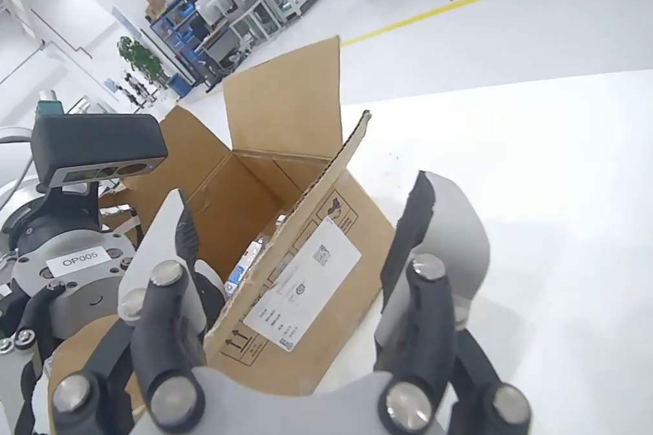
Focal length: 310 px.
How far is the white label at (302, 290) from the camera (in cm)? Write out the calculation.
Real size ≈ 12.9 cm
Edge pixels: (266, 337), (345, 235)
Size in the image = √((345 - 266)² + (337 - 235)²) = 129 px
Depth = focal length · real size / size in the image = 310 · 12.9 / 129 = 31.0 cm
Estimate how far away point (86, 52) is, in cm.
629.2
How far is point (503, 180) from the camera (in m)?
0.36
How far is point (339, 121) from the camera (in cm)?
30.6
